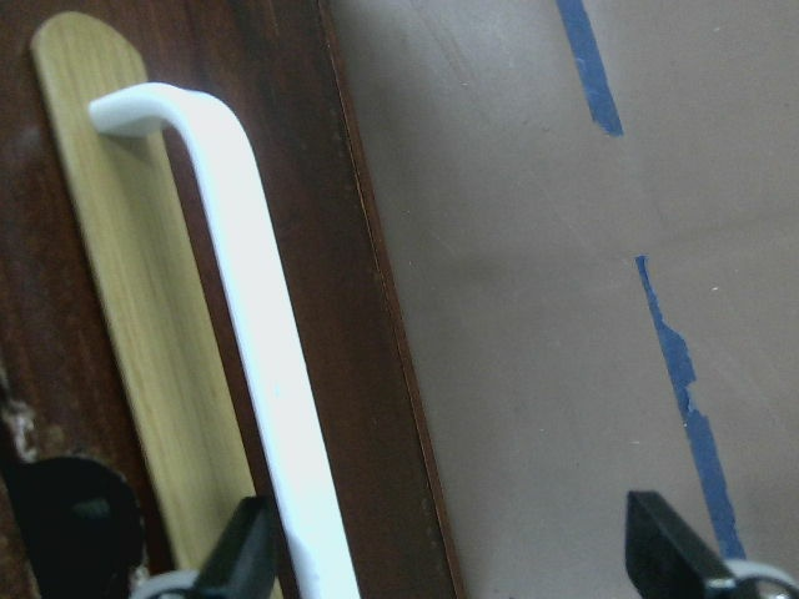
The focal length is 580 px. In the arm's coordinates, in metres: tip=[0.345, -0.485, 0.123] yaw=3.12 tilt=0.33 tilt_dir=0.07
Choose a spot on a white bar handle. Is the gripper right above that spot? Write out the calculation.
White bar handle: pixel (137, 111)
Where the gripper would land: (515, 386)
Offset right in the picture ≈ -0.065 m
Offset up in the picture ≈ 0.108 m
Picture right, in the arm's axes = (cos(yaw), sin(yaw)) = (cos(3.12), sin(3.12)) = (-1.000, 0.022)
Picture up, in the arm's axes = (-sin(yaw), cos(yaw)) = (-0.022, -1.000)
Move = offset right × picture right + offset up × picture up = -0.065 × (-1.000, 0.022) + 0.108 × (-0.022, -1.000) = (0.063, -0.109) m
Goal = tip + move = (0.345, -0.485) + (0.063, -0.109) = (0.408, -0.594) m
Length of the move = √(0.063² + (-0.109)²) = 0.126 m
Lined up (within 0.02 m)? 0.126 ≥ 0.02, so no
